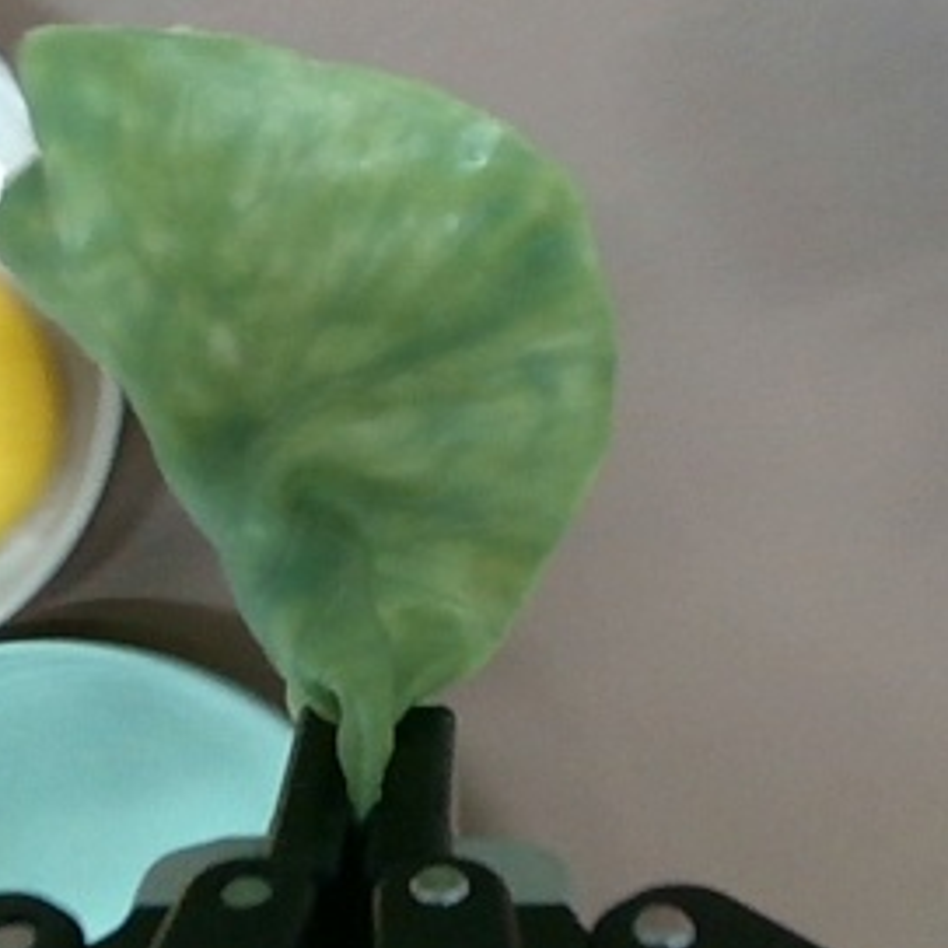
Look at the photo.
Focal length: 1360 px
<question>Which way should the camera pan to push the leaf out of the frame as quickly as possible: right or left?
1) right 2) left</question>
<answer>1) right</answer>
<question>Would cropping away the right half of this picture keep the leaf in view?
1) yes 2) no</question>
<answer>1) yes</answer>
